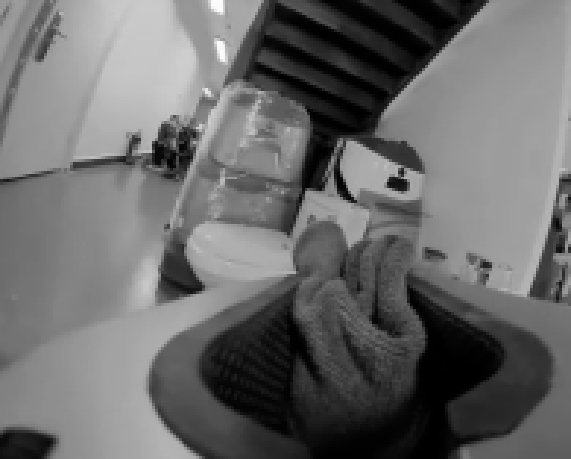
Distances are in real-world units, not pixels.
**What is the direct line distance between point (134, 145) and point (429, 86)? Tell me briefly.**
Roughly 3.7 m.

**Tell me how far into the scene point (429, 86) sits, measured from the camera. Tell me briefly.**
1.6 m.

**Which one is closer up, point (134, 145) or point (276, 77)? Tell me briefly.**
Pretty sure it's point (276, 77).

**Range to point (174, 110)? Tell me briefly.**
Point (174, 110) sits about 4.0 m away.

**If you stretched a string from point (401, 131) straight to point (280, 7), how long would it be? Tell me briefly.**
About 1.4 m apart.

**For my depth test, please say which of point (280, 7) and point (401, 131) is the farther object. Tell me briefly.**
Point (401, 131).

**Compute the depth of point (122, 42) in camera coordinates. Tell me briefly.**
I'd estimate 2.0 m.

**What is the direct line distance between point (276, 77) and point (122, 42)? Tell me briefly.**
That's roughly 1.6 m.

